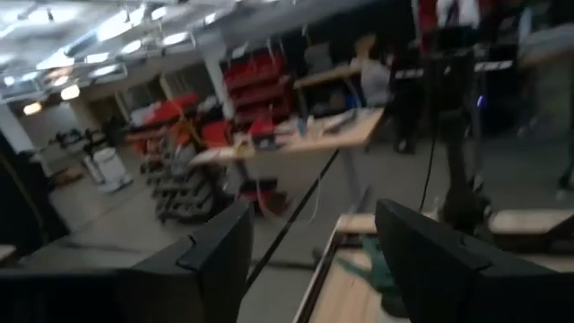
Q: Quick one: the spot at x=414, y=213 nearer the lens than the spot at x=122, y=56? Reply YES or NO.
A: YES.
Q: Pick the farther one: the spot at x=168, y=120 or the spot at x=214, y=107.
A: The spot at x=214, y=107.
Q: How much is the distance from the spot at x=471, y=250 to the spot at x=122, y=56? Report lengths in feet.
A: 17.9 feet.
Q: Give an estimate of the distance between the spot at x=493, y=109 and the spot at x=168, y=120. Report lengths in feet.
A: 10.2 feet.
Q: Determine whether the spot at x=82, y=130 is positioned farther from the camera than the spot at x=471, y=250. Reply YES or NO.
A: YES.
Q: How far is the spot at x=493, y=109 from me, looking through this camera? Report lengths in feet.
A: 9.3 feet.
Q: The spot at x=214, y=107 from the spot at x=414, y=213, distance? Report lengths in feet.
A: 10.5 feet.
